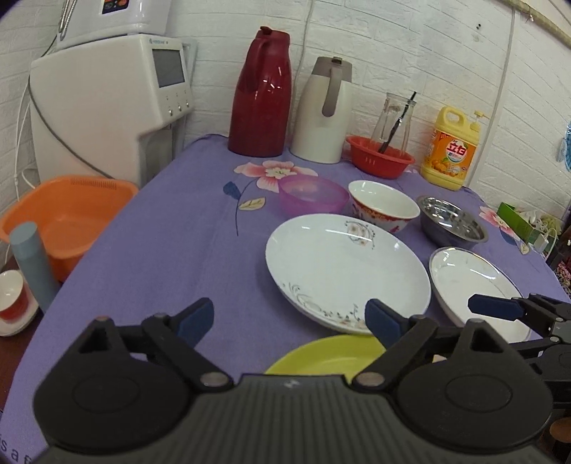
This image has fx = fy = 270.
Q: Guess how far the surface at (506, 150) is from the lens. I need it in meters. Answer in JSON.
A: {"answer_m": 0.707}
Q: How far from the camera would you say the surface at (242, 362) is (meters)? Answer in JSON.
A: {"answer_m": 0.182}
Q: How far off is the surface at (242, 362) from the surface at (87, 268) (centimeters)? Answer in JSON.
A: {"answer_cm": 18.7}
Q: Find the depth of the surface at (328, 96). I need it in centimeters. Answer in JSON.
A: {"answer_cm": 48.1}
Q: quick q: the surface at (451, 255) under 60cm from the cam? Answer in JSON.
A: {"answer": true}
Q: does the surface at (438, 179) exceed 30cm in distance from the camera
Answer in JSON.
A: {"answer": true}
